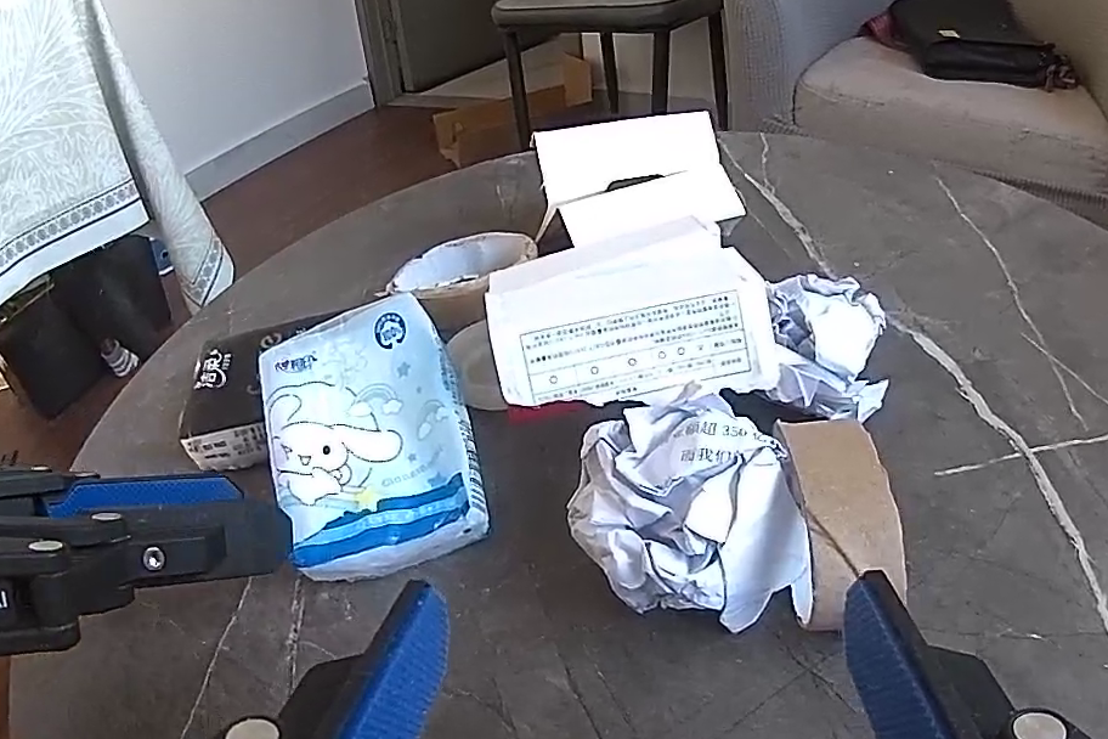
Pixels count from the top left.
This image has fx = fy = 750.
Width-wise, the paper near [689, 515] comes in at 2.0 in.
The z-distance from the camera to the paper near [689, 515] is 6.2 in.
